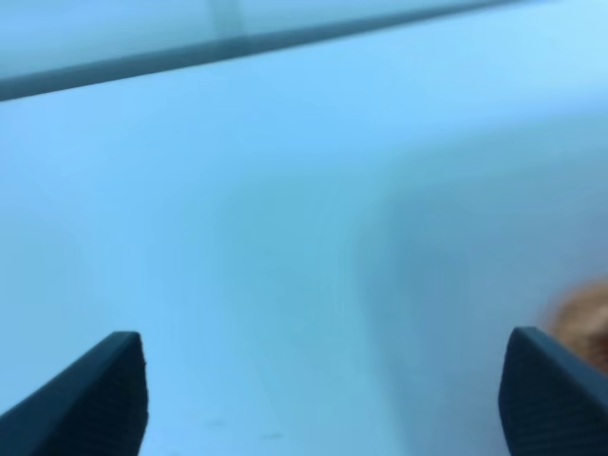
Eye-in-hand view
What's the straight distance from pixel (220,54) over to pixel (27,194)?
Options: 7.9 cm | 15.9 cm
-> 15.9 cm
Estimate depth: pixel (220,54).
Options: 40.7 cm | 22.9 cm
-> 40.7 cm
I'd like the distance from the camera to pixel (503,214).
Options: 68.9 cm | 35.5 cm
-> 35.5 cm
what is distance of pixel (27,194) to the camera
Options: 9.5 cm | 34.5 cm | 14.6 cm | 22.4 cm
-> 34.5 cm
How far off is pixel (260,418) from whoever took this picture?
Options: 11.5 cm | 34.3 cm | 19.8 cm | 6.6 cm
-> 34.3 cm
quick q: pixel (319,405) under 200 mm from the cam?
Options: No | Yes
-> No
